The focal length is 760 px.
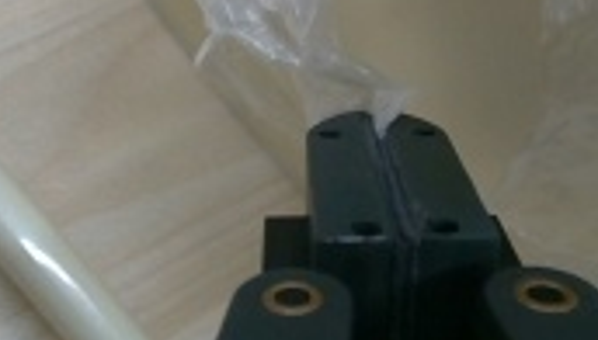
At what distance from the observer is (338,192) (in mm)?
87

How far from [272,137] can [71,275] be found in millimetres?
49

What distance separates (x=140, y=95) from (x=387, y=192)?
8.0 centimetres

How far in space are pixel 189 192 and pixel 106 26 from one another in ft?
0.14

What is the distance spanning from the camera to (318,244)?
7.8cm

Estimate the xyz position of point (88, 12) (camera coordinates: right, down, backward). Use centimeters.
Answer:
(-4.5, -3.4, -15.9)

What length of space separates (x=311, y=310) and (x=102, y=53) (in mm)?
102

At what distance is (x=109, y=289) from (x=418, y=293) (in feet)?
0.21

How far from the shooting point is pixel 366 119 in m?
0.11

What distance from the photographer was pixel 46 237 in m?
0.12

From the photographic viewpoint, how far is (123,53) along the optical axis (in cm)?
15.6

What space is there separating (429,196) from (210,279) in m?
0.06

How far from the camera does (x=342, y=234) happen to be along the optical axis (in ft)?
0.26

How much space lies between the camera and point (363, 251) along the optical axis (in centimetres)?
7.8

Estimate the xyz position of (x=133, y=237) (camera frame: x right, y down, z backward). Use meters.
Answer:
(-0.030, 0.012, -0.138)

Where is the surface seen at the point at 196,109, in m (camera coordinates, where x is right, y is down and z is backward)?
(-0.021, -0.013, -0.156)

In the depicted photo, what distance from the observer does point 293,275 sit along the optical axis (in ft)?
0.25

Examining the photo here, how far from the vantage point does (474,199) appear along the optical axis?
0.08 meters
